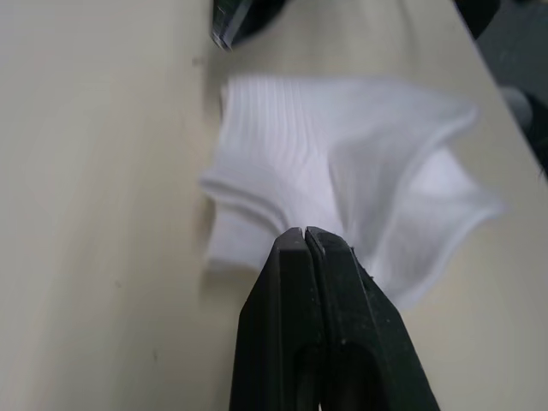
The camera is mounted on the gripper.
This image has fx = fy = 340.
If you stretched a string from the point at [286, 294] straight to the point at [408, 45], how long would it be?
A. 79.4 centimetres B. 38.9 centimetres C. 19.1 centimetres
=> C.
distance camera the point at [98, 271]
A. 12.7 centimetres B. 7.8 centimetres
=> A.
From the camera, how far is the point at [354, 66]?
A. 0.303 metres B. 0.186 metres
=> B.
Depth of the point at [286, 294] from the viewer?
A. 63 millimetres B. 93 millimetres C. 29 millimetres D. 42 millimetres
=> A.
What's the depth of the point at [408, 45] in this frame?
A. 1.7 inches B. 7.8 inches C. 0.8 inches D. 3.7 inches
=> B.
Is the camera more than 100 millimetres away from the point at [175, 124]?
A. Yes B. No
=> A.
